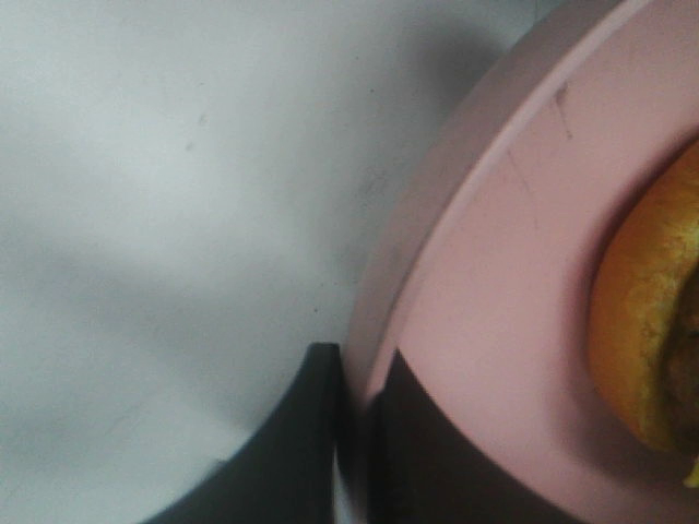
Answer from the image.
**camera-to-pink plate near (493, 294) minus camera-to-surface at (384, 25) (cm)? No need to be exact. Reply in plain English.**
Something like -8 centimeters.

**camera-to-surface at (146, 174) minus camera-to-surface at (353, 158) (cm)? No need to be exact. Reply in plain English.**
Something like -4 centimeters.

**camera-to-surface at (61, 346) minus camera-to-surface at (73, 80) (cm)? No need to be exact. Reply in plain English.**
Something like 3 centimeters.

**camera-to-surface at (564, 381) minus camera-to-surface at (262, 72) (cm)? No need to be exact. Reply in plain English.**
Something like -4 centimeters.

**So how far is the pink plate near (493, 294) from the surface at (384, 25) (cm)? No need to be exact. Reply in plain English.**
Roughly 12 centimeters in a straight line.

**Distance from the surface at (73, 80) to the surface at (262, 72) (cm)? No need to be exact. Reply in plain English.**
Just about 6 centimeters.

